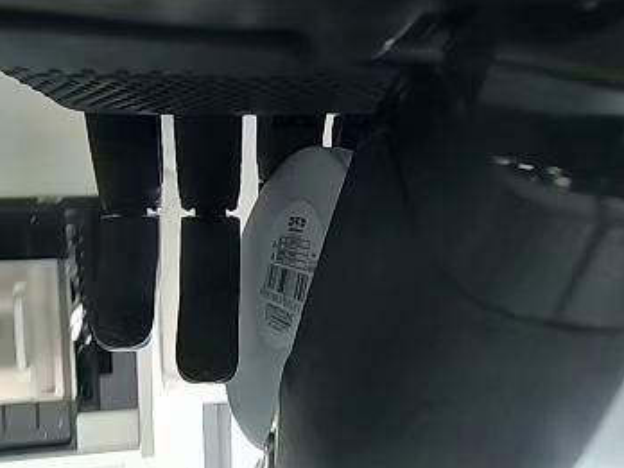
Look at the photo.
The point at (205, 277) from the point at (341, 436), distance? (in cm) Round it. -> 8
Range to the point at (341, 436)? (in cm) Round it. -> 8
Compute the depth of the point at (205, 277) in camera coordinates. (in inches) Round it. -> 6
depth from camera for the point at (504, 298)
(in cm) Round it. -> 6
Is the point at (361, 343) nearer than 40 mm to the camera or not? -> No
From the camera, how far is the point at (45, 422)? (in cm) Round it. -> 104
